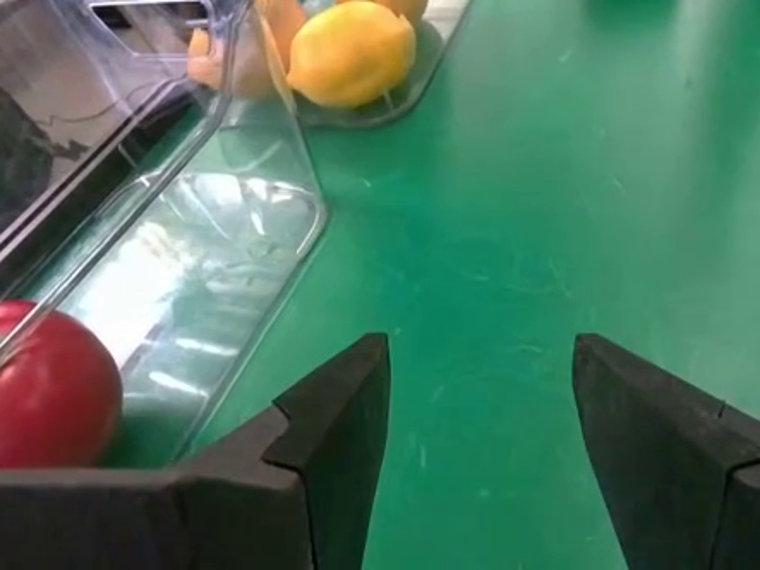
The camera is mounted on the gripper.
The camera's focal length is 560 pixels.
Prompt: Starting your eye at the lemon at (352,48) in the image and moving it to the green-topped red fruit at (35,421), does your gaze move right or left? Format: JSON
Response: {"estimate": "left"}

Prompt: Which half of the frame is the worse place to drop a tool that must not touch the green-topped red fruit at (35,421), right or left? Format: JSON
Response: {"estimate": "left"}

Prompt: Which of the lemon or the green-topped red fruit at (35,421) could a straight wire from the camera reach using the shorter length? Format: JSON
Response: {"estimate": "the green-topped red fruit"}

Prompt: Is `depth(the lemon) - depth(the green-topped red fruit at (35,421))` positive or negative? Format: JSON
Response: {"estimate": "positive"}

